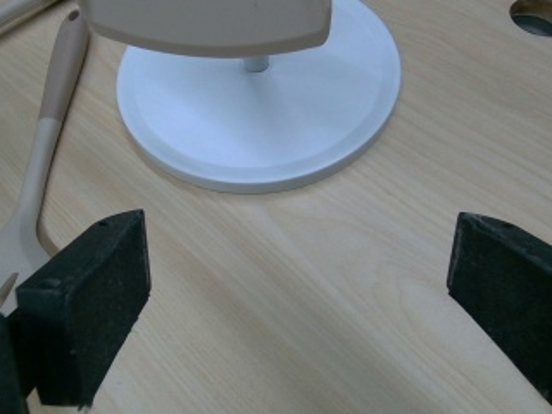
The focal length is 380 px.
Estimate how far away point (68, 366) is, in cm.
6.5
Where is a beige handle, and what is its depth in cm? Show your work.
Location: (73, 37)
Edges: (50, 62), (78, 69)
Span in pixels = √((78 − 50)² + (69 − 62)²) = 29 px
Real span ≈ 2.2 cm
Depth = focal length × real span ÷ span in pixels = 380 × 2.2 ÷ 29 = 28.8 cm
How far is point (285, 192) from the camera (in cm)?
23.8
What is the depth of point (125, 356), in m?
0.20
